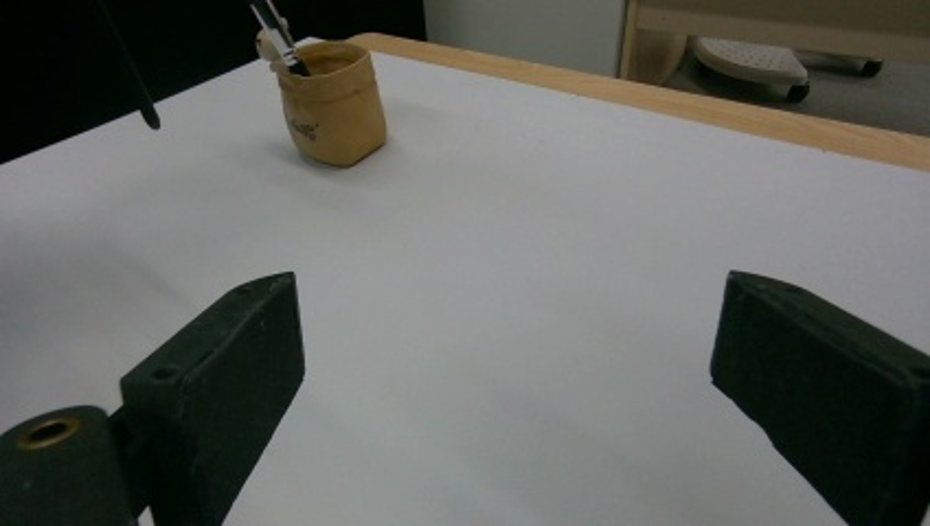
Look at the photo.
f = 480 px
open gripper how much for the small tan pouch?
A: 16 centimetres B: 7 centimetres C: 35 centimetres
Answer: B
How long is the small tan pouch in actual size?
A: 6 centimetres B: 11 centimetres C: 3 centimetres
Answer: B
